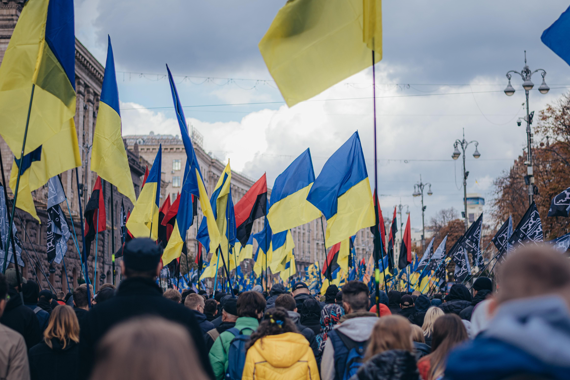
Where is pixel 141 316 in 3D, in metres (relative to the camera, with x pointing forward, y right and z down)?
(2.18, -0.49, 0.43)

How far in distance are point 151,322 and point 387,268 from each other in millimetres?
20394

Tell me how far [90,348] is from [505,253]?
13959 millimetres

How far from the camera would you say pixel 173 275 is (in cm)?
2315

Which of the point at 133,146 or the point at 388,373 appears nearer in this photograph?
the point at 388,373

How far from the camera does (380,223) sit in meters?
18.6

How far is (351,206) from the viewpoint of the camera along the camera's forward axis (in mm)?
13107

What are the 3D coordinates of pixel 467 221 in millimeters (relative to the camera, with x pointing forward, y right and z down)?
(45507, 13220, 2301)

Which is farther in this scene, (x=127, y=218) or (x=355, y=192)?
(x=127, y=218)

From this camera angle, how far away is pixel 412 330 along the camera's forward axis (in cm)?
562

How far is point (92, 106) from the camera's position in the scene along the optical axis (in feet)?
178

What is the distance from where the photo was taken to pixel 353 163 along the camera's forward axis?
44.3 ft

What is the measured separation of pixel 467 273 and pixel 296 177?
6842 mm

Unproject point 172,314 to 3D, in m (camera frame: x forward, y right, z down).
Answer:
(3.83, -0.67, 0.74)

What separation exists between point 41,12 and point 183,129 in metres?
4.01

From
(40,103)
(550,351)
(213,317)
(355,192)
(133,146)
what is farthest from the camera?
(133,146)

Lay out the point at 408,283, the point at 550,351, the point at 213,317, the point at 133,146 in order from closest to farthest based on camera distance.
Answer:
1. the point at 550,351
2. the point at 213,317
3. the point at 408,283
4. the point at 133,146

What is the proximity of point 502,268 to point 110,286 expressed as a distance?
6.87 meters

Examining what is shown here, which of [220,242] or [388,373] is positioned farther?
[220,242]

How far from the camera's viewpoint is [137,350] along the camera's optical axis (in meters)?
1.96

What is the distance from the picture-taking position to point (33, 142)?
25.5 ft

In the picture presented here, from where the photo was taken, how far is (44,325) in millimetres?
7279

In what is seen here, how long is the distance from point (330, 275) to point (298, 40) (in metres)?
12.6
